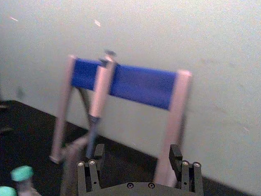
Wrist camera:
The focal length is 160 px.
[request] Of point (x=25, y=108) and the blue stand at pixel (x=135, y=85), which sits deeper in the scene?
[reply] point (x=25, y=108)
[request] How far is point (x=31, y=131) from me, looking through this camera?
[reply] 0.551 m
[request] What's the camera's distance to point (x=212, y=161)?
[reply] 0.398 m
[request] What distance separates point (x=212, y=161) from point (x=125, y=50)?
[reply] 0.359 m
